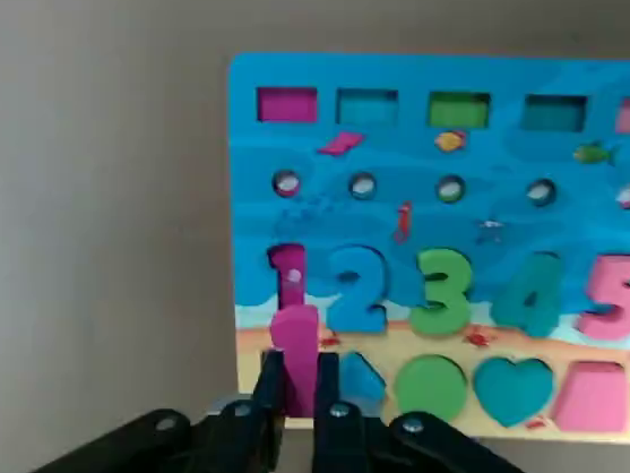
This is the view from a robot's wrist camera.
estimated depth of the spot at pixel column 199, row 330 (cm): 22
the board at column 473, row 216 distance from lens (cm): 19
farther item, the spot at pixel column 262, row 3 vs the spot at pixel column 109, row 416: spot at pixel column 109, row 416
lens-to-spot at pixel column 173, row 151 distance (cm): 19
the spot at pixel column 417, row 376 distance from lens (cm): 20
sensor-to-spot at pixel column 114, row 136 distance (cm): 19
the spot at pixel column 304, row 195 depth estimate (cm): 19
